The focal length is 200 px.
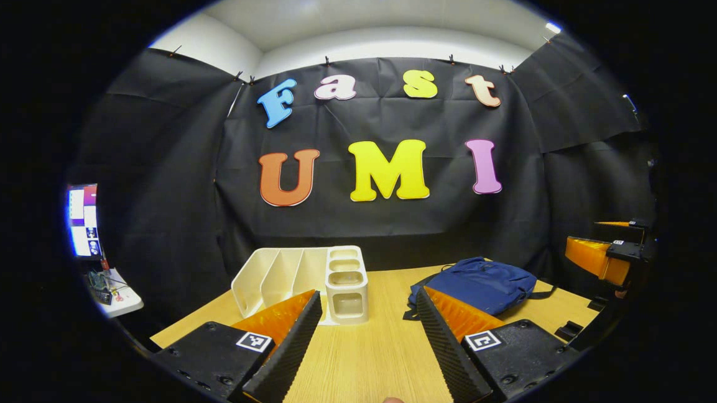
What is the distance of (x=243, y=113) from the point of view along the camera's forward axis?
869 mm

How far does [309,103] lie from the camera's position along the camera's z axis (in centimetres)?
86.9

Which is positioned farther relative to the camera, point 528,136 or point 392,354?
point 528,136

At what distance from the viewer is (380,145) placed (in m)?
0.827

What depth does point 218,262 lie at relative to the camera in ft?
2.511

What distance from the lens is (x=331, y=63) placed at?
2.894 feet

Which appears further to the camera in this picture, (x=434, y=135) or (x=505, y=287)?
(x=434, y=135)

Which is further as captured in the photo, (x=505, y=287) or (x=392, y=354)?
(x=505, y=287)

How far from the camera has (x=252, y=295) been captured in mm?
436

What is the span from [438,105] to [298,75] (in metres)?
0.800

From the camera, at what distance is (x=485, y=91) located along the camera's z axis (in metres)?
0.718

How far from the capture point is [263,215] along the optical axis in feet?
2.729

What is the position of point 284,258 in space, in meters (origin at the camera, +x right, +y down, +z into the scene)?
(-0.235, 0.199, 0.566)

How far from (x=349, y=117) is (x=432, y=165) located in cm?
45.5

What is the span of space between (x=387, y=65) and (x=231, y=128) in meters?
0.935

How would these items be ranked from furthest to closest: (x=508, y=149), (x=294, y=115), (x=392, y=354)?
1. (x=294, y=115)
2. (x=508, y=149)
3. (x=392, y=354)

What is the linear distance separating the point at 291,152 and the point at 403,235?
65.7 centimetres

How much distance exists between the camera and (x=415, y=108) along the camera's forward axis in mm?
803

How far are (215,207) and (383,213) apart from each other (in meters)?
0.832

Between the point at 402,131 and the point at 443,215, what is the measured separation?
45.9 centimetres

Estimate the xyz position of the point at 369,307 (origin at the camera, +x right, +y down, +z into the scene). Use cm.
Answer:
(2.6, 33.9, 48.1)

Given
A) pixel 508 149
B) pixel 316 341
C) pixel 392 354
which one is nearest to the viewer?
pixel 392 354

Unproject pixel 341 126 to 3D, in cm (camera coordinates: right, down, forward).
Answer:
(-8.3, -39.4, 84.8)
